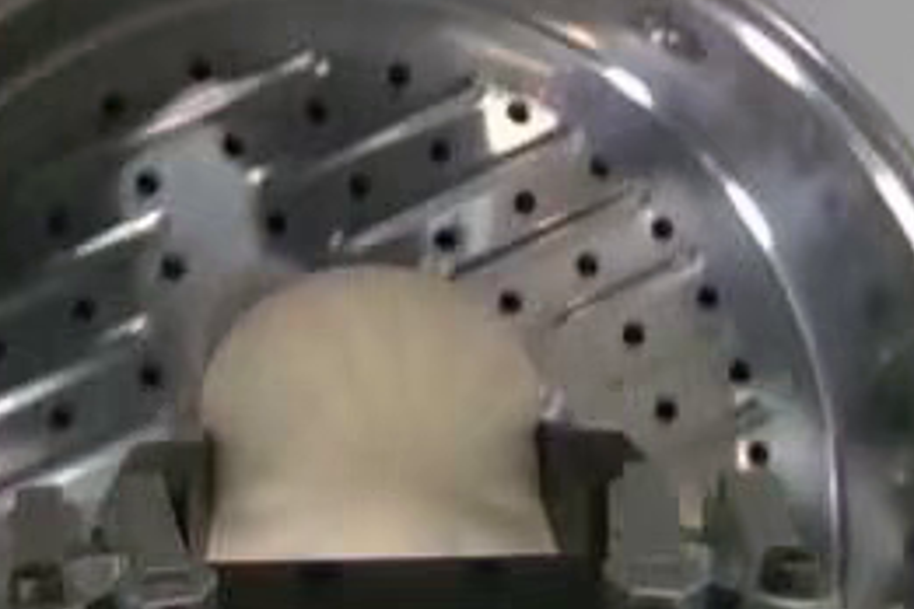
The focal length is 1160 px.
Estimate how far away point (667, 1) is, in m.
0.268
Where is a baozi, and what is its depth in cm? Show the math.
Position in the image: (376, 393)
Endpoints: (205, 416), (545, 409)
Size in the image = sqrt((545 - 205)^2 + (416 - 409)^2) = 340 px
True size ≈ 6.8 cm
Depth = focal length * true size / size in the image = 1160 * 6.8 / 340 = 23.2 cm
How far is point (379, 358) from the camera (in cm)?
22.7
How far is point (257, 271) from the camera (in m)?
0.309
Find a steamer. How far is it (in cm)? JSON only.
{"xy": [901, 365], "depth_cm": 28.0}
